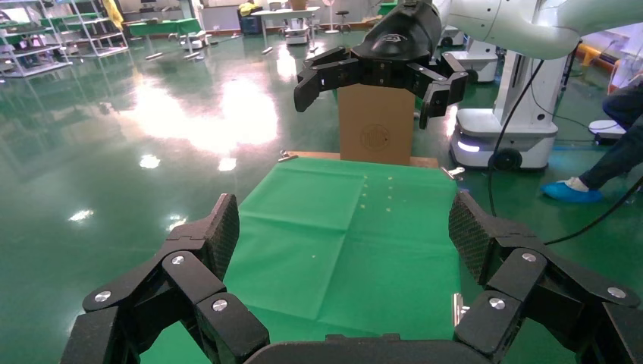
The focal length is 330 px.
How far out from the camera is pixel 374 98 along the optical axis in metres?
1.845

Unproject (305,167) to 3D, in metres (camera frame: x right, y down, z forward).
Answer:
(-0.059, -0.065, 1.149)

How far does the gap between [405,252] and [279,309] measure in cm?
32.5

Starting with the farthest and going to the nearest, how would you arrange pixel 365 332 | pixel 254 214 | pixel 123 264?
pixel 123 264
pixel 254 214
pixel 365 332

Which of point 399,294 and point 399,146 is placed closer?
point 399,294

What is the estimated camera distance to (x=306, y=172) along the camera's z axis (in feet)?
3.660

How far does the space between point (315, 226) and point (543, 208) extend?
1.773 m

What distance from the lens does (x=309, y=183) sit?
1060mm

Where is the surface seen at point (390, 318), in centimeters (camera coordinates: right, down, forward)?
(13.4, 25.7, 64.1)

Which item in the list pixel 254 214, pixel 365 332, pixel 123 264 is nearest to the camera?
pixel 365 332

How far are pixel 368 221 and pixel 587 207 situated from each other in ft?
6.129

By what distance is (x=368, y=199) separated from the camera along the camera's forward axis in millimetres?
981

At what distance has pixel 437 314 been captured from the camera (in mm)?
645

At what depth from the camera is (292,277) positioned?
2.399 ft

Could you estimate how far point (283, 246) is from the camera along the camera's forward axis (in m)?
0.815

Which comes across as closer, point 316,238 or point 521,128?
point 316,238

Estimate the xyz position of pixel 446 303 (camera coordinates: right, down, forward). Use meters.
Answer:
(0.251, 0.238, 0.665)

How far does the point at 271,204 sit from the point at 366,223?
0.282 metres

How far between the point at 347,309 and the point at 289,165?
0.616 meters

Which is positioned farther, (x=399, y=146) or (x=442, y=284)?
(x=399, y=146)

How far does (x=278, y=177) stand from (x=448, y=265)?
591 mm

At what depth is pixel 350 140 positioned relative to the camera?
2013 mm

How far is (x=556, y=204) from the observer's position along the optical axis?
6.694ft
